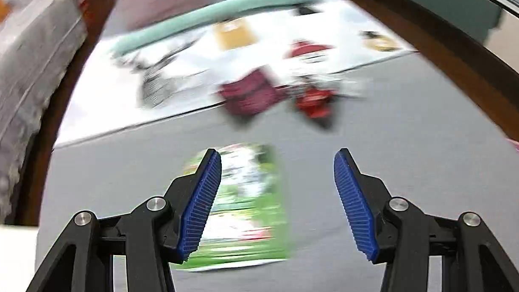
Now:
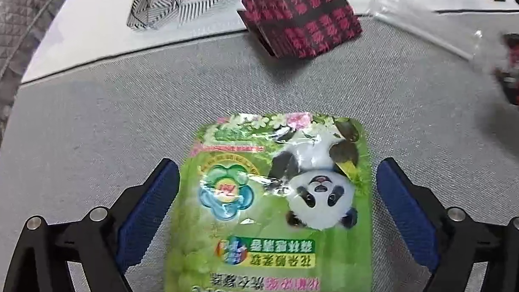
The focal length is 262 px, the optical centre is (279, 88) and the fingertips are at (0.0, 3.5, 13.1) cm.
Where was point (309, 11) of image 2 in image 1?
[255, 88]
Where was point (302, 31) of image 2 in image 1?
[252, 100]
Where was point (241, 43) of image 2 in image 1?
[216, 112]
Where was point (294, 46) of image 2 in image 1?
[248, 108]
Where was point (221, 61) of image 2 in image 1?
[205, 124]
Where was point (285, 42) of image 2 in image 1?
[243, 107]
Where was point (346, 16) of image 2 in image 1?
[277, 88]
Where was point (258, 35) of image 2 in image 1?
[226, 105]
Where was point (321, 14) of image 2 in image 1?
[262, 89]
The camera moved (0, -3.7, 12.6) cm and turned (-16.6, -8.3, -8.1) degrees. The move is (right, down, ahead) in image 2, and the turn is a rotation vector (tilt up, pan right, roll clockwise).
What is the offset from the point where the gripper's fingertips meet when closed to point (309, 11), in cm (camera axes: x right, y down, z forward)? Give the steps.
In image 1: (255, 88)
Lens distortion: too large to triangulate
Depth by eye ≈ 17.3 cm
Right of the camera ≈ 2.1 cm
Down from the camera ≈ -5.2 cm
From the fingertips = (right, down, depth) − fingertips = (2.1, -5.2, 17.3) − (0.0, 3.5, 13.1) = (2.1, -8.7, 4.2) cm
Would the fingertips close on that exact spot? no
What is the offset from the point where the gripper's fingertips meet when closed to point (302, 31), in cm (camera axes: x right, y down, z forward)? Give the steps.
In image 1: (252, 100)
Lens distortion: small
Corrected for the turn = (252, 100) rotated by (16.6, 8.3, 8.1) degrees = (294, 22)
Parallax in y = 22 − 31 = -9 px, too small to triangulate
Depth by eye ≈ 17.1 cm
Right of the camera = (x − centre x) × depth / focal length = (302 − 279) × 17.1 / 262 = 1.5 cm
Down from the camera = (y − centre y) × depth / focal length = (31 − 88) × 17.1 / 262 = -3.7 cm
From the fingertips = (right, down, depth) − fingertips = (1.5, -3.7, 17.1) − (0.0, 3.5, 13.1) = (1.5, -7.2, 4.0) cm
Would the fingertips close on that exact spot? no
